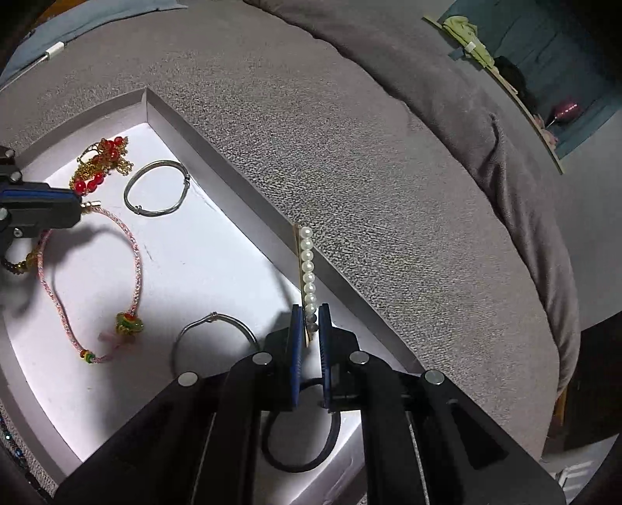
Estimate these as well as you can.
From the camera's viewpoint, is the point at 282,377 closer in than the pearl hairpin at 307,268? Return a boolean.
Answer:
true
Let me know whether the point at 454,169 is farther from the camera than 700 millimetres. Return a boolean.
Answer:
false
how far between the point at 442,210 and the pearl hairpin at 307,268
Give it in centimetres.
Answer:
22.7 centimetres
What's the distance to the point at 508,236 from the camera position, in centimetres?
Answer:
34.8 centimetres
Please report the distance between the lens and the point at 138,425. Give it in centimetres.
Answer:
4.2 centimetres
